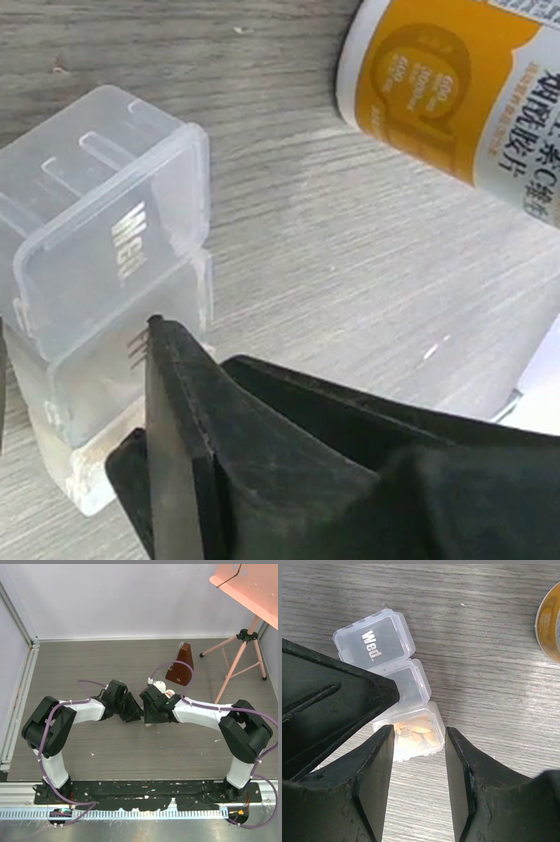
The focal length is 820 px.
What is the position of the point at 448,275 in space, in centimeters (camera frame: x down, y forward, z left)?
(-0.2, 38.3, -7.0)

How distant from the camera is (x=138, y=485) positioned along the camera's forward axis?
154mm

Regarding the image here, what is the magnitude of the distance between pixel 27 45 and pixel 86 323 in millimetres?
45

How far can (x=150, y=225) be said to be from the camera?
0.130m

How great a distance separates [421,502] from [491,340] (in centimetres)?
51.5

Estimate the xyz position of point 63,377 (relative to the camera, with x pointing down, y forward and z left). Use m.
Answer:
(0.016, 0.132, 0.036)

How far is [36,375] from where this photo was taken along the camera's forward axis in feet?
0.431

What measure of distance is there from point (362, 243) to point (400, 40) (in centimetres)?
10.0

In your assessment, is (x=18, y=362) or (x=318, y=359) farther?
(x=318, y=359)

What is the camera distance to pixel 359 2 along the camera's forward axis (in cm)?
19.4

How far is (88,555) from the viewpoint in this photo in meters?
0.238

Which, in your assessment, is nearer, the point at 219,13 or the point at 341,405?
the point at 219,13

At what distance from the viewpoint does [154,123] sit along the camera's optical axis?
126 mm

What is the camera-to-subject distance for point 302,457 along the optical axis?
0.085 metres

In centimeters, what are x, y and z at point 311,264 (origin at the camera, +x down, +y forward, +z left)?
(-0.5, 25.4, -0.8)

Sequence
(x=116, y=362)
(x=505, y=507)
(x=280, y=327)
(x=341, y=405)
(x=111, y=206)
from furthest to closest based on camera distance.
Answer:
(x=280, y=327)
(x=341, y=405)
(x=116, y=362)
(x=111, y=206)
(x=505, y=507)

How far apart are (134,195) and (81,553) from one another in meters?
0.149

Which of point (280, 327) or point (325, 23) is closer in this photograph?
point (325, 23)

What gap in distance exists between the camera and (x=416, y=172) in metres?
0.281

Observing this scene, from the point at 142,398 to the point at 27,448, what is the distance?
0.131 ft

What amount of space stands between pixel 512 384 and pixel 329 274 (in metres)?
0.481

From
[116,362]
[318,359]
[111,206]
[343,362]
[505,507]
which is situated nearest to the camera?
[505,507]

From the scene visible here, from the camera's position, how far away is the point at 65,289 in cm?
12.0
